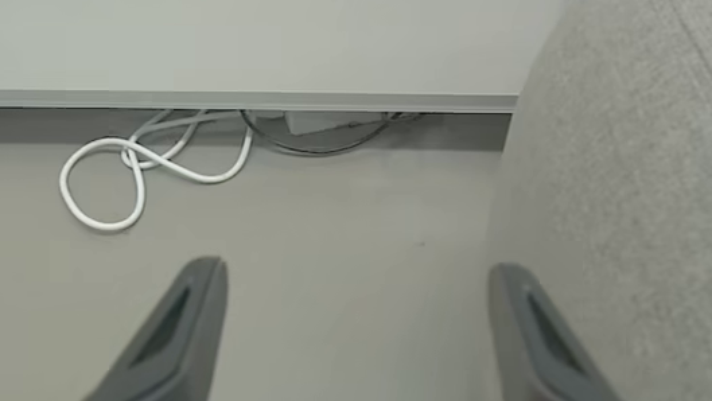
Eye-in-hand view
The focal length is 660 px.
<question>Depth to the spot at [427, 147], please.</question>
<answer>0.727 metres</answer>
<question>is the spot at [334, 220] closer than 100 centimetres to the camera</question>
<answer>yes</answer>
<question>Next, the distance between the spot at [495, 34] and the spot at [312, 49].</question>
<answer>0.172 metres</answer>
